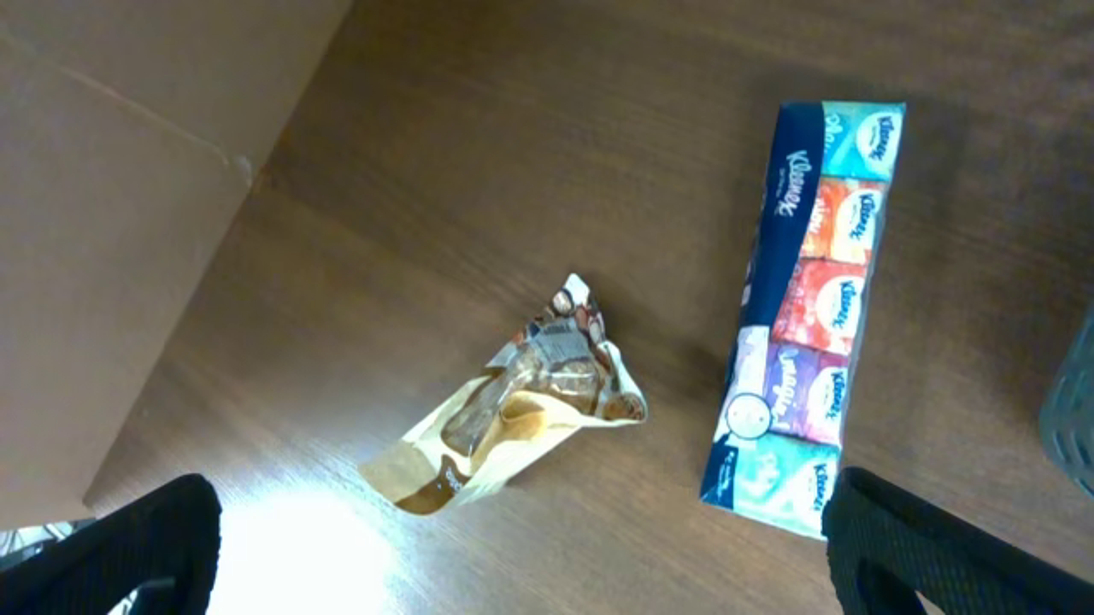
Along whichever side is longest, how long is the tissue pack seen at (804, 316)?
About 10.4 inches, I think.
Give the depth of the tissue pack seen at (804, 316) relative to the camera.
About 13.1 inches from the camera.
